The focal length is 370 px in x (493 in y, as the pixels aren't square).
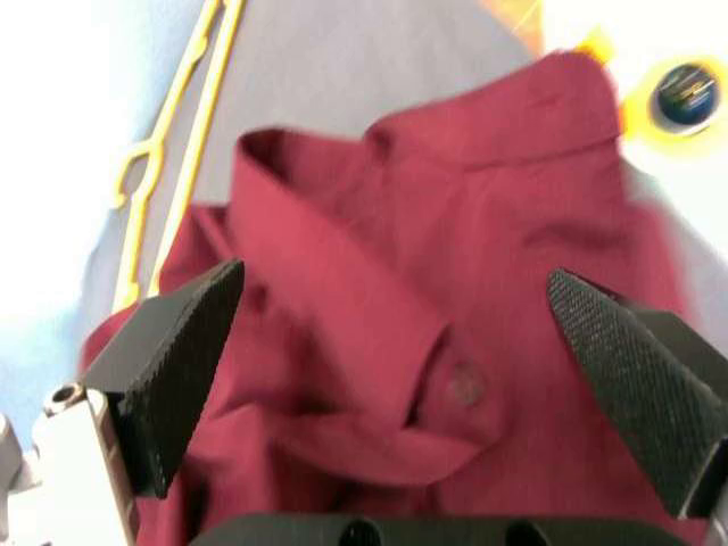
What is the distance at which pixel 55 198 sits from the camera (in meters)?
0.465

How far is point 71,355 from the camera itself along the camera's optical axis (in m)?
0.513

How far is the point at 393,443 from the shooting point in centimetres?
16.5

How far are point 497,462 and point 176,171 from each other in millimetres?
372

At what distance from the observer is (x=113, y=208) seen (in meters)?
0.489

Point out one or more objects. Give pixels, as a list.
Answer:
- folded collar [330, 283]
- small round button [463, 386]

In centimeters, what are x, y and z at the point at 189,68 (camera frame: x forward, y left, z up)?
(40.9, 19.1, 17.1)

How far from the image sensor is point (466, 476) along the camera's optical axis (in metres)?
0.156

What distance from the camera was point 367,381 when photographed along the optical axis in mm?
174

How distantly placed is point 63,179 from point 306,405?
0.457m

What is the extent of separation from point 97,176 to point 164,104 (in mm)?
123

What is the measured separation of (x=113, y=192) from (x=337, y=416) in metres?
0.456

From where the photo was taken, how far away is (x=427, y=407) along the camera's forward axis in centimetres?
16.6

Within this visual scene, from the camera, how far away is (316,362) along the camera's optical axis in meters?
0.187

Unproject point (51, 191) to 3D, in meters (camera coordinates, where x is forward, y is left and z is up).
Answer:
(0.457, 0.386, 0.077)
